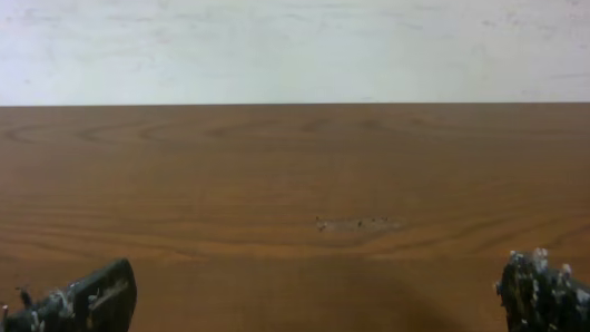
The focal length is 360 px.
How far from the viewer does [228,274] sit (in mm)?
312

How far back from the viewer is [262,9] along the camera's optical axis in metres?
0.54

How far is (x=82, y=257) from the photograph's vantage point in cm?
33.5

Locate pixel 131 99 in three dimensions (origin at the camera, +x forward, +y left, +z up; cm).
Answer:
(61.8, 27.3, 11.1)

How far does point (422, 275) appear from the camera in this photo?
30.2 cm

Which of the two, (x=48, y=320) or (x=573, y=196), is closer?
(x=48, y=320)

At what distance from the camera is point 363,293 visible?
29.0cm

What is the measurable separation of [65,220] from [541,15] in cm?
68.3

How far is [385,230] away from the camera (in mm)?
352

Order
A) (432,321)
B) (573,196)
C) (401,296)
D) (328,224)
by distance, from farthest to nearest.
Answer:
(573,196)
(328,224)
(401,296)
(432,321)

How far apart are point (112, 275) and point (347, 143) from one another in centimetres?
43.2

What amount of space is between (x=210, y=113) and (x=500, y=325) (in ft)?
1.59

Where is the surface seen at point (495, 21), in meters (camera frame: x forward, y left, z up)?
(0.527, -0.304, 0.218)

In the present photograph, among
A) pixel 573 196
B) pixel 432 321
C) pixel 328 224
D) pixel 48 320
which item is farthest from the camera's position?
pixel 573 196

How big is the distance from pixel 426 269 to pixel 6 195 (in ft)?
1.50

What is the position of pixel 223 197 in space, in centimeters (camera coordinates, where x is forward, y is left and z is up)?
(40.4, 7.9, -3.5)

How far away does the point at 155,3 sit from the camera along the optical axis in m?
0.54

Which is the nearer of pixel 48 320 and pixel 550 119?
pixel 48 320

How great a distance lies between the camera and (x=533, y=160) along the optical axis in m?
0.45

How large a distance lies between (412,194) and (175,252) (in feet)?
0.83

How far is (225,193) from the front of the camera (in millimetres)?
410

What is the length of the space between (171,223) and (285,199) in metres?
0.12
